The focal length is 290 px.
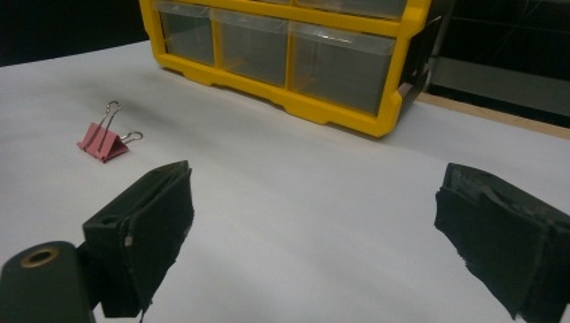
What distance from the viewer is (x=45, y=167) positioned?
263mm

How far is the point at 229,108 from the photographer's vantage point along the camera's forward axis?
0.373 metres

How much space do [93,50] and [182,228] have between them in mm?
676

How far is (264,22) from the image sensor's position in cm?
33.2

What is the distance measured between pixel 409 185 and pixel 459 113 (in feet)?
0.618

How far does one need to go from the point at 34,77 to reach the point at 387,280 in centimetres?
54.5

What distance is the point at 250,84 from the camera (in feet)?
1.269

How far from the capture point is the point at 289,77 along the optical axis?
0.354 metres

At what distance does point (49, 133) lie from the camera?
30.8 centimetres

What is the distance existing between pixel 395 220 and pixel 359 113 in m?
0.135

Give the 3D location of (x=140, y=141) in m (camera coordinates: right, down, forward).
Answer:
(-0.149, -0.020, 0.302)

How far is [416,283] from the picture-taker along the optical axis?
182mm

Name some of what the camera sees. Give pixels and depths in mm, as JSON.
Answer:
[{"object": "cabinet", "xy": [350, 112], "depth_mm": 323}, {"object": "clip", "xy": [102, 143], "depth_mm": 274}]

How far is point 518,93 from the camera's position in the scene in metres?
1.329

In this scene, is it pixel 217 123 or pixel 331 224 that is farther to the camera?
pixel 217 123

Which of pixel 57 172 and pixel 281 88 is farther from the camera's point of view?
pixel 281 88

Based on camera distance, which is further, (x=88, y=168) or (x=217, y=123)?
(x=217, y=123)

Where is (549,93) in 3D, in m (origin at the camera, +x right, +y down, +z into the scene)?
(1.164, -0.297, 1.277)
